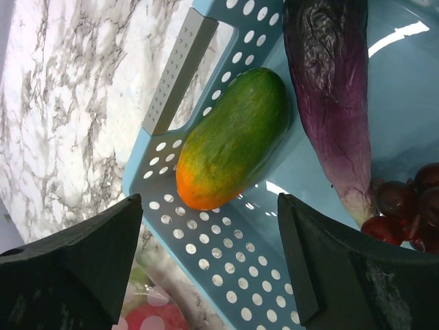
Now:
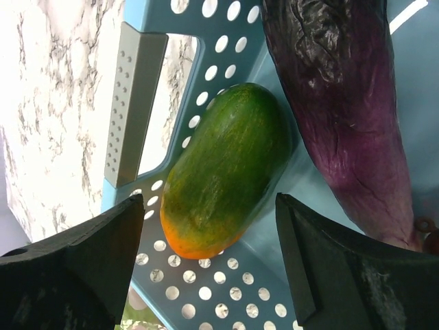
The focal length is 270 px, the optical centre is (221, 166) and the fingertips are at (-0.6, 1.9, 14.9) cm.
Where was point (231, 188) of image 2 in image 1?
[242, 144]
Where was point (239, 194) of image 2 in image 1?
[247, 151]
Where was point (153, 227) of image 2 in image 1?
[164, 183]
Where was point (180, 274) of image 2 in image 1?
[184, 221]
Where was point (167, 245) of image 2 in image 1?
[175, 197]
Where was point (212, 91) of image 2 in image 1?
[234, 73]
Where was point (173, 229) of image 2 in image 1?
[191, 175]
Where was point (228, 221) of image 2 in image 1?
[236, 172]
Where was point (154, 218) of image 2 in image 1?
[166, 175]
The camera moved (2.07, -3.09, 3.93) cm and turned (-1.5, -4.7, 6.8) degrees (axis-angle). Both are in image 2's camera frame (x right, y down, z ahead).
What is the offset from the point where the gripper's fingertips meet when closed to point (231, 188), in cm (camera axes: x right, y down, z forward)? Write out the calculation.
In image 1: (242, 144)
Lens distortion: small
With the camera's turn undone = (242, 144) rotated by (1.5, 4.7, -6.8) degrees = (261, 133)
Shift in y = 133 − 188 = -55 px
Pixels from centre = 133 − 166 = -33 px
Depth = (focal length × move down − pixels from centre × move ahead) / shift = (270 × (-3.09) − (-33) × 3.93) / (-55) = (-834.3 − (-129.69)) / (-55) = -704.61 / (-55) = 12.8 cm
Right of the camera = (x − centre x) × depth / focal length = (231 − 221) × 12.8 / 270 = 0.5 cm
Down from the camera = (y − centre y) × depth / focal length = (188 − 166) × 12.8 / 270 = 1.0 cm
From the fingertips = (right, down, depth) − fingertips = (0.5, 1.0, 12.8) − (-0.6, 1.9, 14.9) = (1.1, -0.9, -2.1) cm
Between the fingers? no
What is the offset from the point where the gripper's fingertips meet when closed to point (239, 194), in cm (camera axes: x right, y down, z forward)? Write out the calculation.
In image 1: (247, 151)
Lens distortion: small
With the camera's turn undone = (247, 151) rotated by (1.5, 4.7, -6.8) degrees = (267, 139)
Shift in y = 139 − 194 = -55 px
Pixels from centre = 139 − 166 = -27 px
Depth = (focal length × move down − pixels from centre × move ahead) / shift = (270 × (-3.09) − (-27) × 3.93) / (-55) = (-834.3 − (-106.11)) / (-55) = -728.19 / (-55) = 13.2 cm
Right of the camera = (x − centre x) × depth / focal length = (239 − 221) × 13.2 / 270 = 0.9 cm
Down from the camera = (y − centre y) × depth / focal length = (194 − 166) × 13.2 / 270 = 1.4 cm
From the fingertips = (right, down, depth) − fingertips = (0.9, 1.4, 13.2) − (-0.6, 1.9, 14.9) = (1.5, -0.5, -1.7) cm
Between the fingers? maybe
